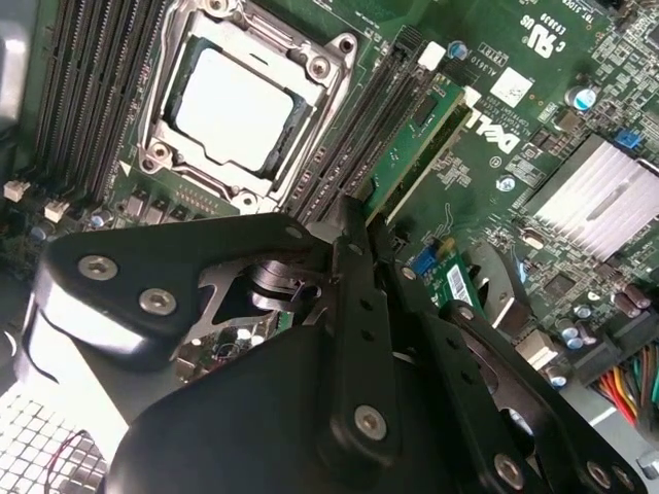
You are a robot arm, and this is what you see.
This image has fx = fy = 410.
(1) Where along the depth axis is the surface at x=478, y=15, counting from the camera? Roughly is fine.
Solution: Roughly 16 centimetres
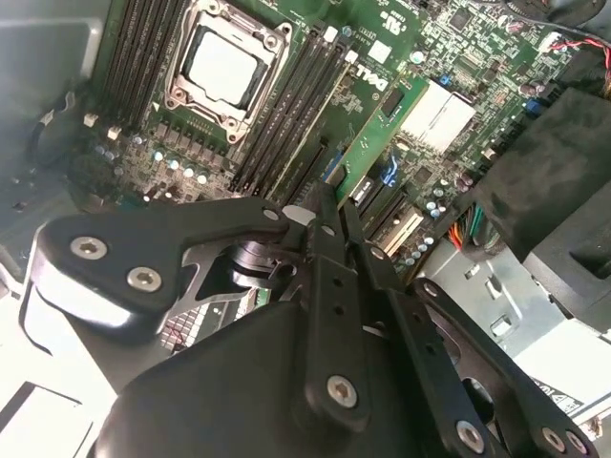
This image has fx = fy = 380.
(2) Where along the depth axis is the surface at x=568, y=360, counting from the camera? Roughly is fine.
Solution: Roughly 22 centimetres
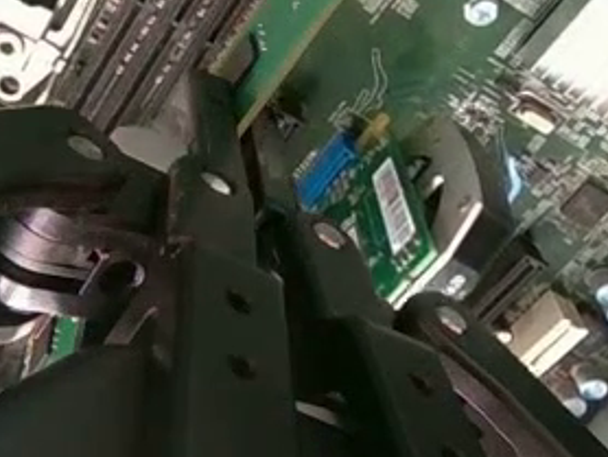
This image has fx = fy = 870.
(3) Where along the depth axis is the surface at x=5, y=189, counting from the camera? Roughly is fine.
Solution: Roughly 10 centimetres
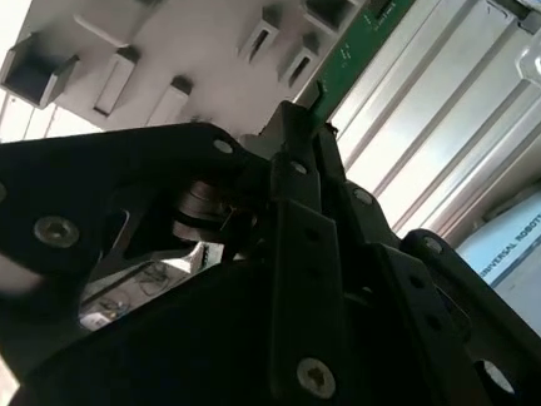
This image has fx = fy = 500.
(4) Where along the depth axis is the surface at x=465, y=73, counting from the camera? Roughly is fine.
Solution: Roughly 38 centimetres
